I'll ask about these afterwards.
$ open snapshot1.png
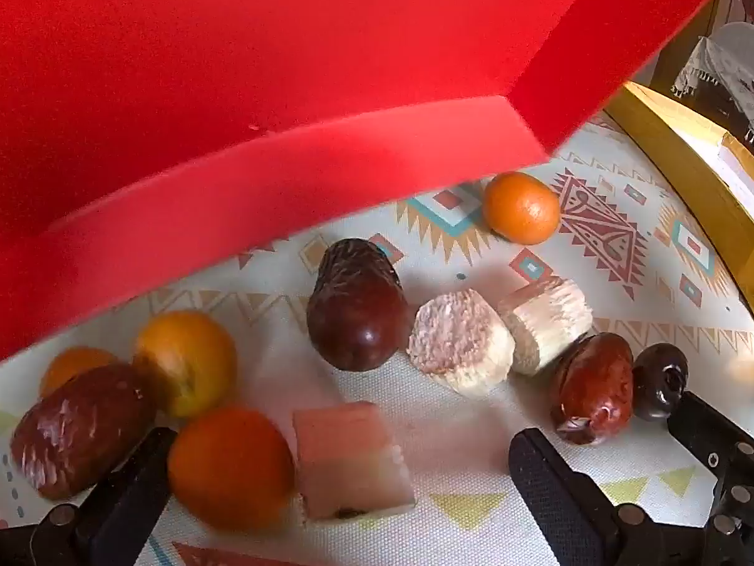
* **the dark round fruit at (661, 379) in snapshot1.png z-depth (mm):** 98
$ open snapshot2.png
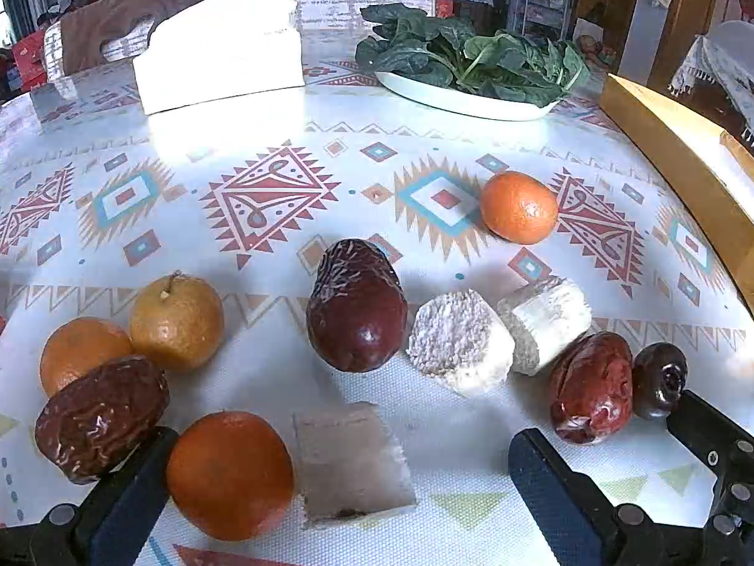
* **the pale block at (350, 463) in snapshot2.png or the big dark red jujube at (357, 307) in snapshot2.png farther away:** big dark red jujube
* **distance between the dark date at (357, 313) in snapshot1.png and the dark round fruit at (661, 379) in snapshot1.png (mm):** 108
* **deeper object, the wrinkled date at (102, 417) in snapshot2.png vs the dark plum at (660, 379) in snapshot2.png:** dark plum
